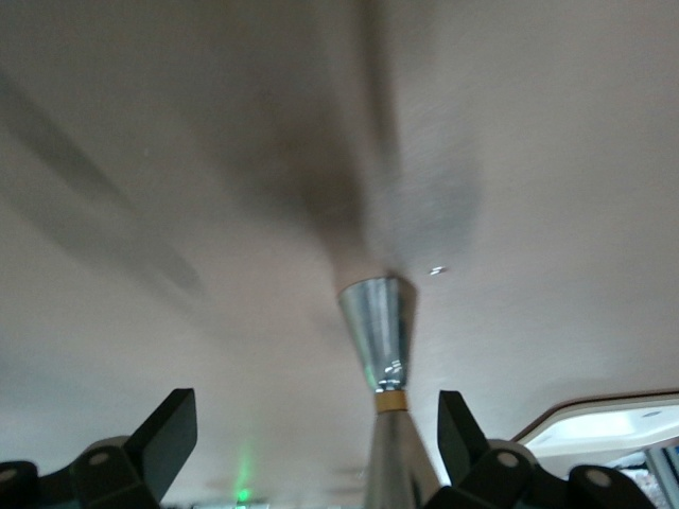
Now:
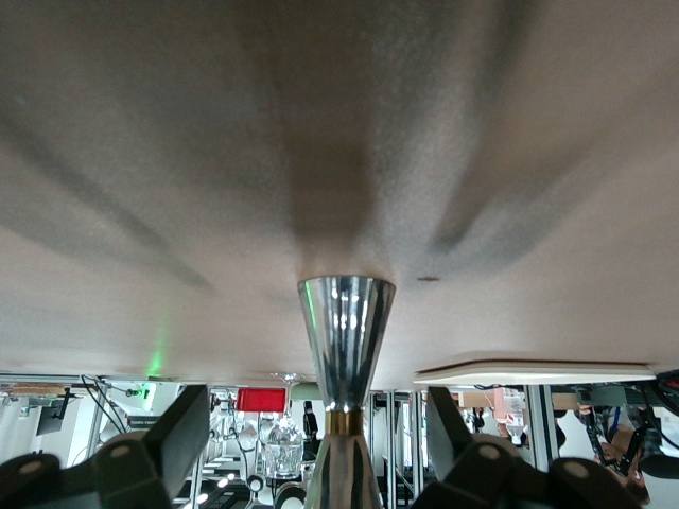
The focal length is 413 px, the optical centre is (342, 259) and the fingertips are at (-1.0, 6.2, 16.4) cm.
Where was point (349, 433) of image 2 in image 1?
[397, 409]
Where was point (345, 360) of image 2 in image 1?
[380, 345]
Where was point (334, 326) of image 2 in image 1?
[367, 319]
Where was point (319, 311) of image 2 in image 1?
[356, 314]
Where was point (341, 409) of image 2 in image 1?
[385, 389]
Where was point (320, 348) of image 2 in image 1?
[362, 346]
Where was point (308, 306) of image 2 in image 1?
[347, 315]
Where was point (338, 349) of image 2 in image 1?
[373, 338]
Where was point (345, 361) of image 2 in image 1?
[380, 346]
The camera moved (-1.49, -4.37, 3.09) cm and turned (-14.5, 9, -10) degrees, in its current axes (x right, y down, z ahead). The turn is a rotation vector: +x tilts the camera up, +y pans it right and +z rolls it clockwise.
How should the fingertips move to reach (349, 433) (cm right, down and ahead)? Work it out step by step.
Same point in image 1: (397, 409)
Lens distortion: small
Without the rotation = (397, 409) rotated by (14.5, -9, 10) degrees = (314, 300)
Shift in y = 300 − 433 = -133 px
Pixels from centre = 300 − 259 = 41 px
Depth = (focal length × move down − pixels from centre × move ahead) / shift = (413 × (-4.37) − 41 × 3.09) / (-133) = (-1804.81 − 126.69) / (-133) = -1931.5 / (-133) = 14.5 cm
Right of the camera = (x − centre x) × depth / focal length = (349 − 342) × 14.5 / 413 = 0.2 cm
Down from the camera = (y − centre y) × depth / focal length = (433 − 259) × 14.5 / 413 = 6.1 cm
From the fingertips = (right, down, depth) − fingertips = (0.2, 6.1, 14.5) − (-1.0, 6.2, 16.4) = (1.2, -0.1, -1.9) cm
Between the fingers? yes
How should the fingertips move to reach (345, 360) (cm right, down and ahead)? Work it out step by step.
Same point in image 1: (380, 345)
Lens distortion: small
Without the rotation = (380, 345) rotated by (14.5, -9, 10) degrees = (309, 239)
Shift in y = 239 − 360 = -121 px
Pixels from centre = 239 − 259 = -20 px
Depth = (focal length × move down − pixels from centre × move ahead) / shift = (413 × (-4.37) − (-20) × 3.09) / (-121) = (-1804.81 − (-61.8)) / (-121) = -1743.01 / (-121) = 14.4 cm
Right of the camera = (x − centre x) × depth / focal length = (345 − 342) × 14.4 / 413 = 0.1 cm
Down from the camera = (y − centre y) × depth / focal length = (360 − 259) × 14.4 / 413 = 3.5 cm
From the fingertips = (right, down, depth) − fingertips = (0.1, 3.5, 14.4) − (-1.0, 6.2, 16.4) = (1.1, -2.7, -2.0) cm
Between the fingers? no
